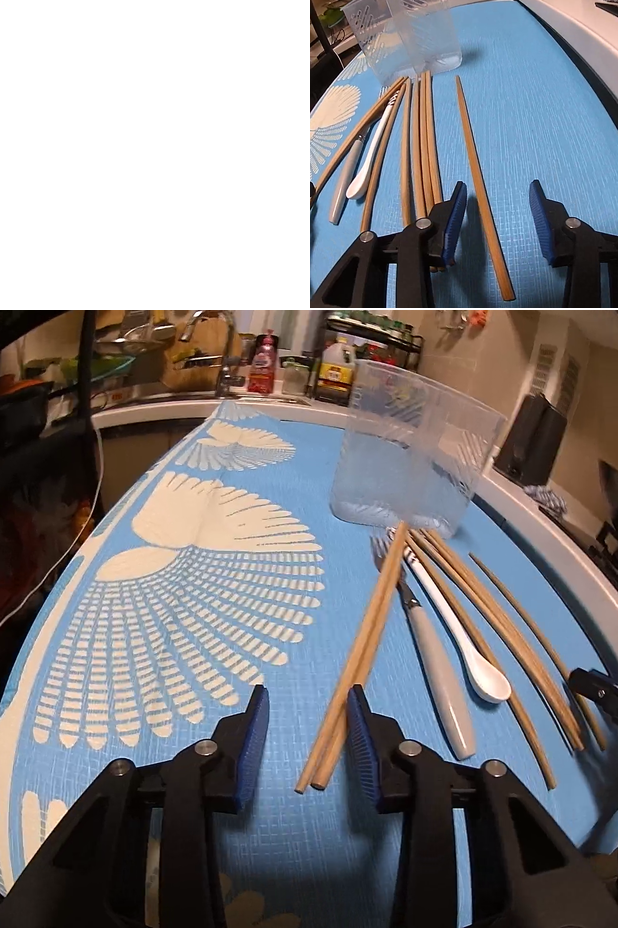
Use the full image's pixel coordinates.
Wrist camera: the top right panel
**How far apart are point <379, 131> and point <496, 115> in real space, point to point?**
roughly 13.0 centimeters

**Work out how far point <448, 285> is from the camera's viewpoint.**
roughly 10.5 centimeters

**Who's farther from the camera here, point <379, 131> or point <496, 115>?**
point <379, 131>

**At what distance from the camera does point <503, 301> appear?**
roughly 9.0 centimeters

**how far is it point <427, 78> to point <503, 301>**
roughly 25.1 centimeters

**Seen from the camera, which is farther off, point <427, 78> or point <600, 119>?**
point <427, 78>

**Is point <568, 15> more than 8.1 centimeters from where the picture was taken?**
yes

